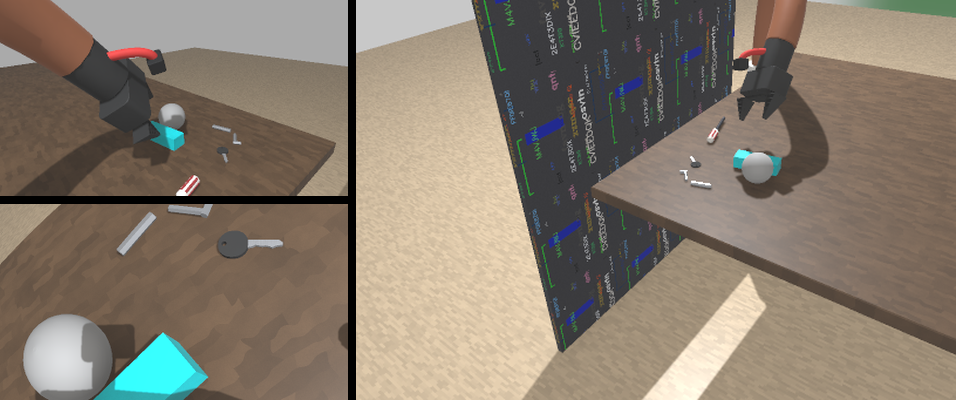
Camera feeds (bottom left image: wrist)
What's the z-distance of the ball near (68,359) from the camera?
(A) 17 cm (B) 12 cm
A
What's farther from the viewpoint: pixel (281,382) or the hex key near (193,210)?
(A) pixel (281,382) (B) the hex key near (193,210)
B
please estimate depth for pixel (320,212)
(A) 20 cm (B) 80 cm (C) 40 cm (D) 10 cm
A
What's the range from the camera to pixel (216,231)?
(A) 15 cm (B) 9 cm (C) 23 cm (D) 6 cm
C
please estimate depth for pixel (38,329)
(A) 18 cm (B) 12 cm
A
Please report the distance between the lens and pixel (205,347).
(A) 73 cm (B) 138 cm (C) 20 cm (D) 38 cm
C
